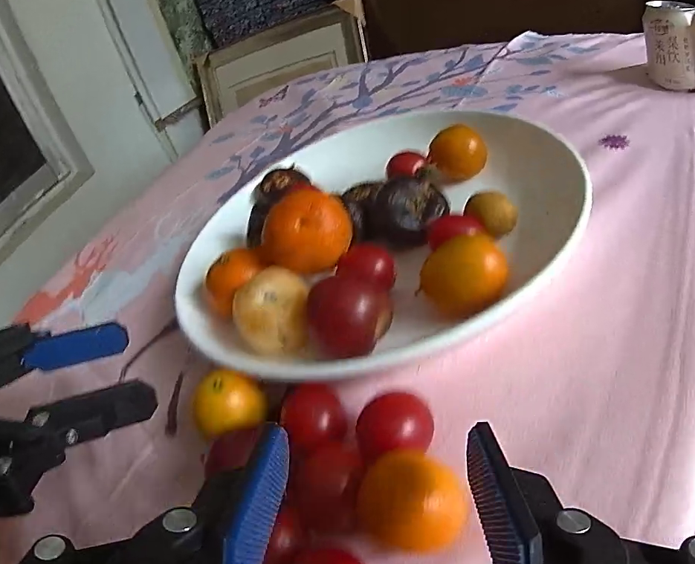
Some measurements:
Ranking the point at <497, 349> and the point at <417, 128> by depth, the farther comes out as the point at <417, 128>.
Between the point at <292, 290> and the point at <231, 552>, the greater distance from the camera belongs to the point at <292, 290>.
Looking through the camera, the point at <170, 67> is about 145.8 cm away.
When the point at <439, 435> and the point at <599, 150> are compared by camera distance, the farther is the point at <599, 150>.
